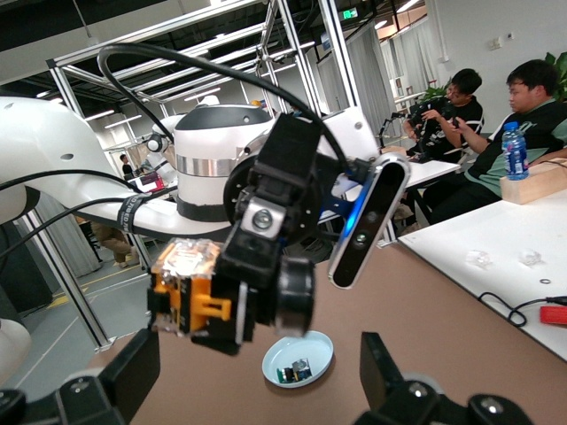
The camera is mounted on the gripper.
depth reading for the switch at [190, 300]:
7.7 inches
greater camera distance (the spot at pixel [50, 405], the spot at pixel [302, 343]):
The spot at pixel [302, 343]
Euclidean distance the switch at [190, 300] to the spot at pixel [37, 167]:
12.9 inches
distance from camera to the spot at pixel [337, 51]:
45.6 inches
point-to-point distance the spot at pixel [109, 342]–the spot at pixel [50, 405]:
53.8 inches
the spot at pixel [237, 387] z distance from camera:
33.0 inches
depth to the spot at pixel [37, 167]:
15.7 inches
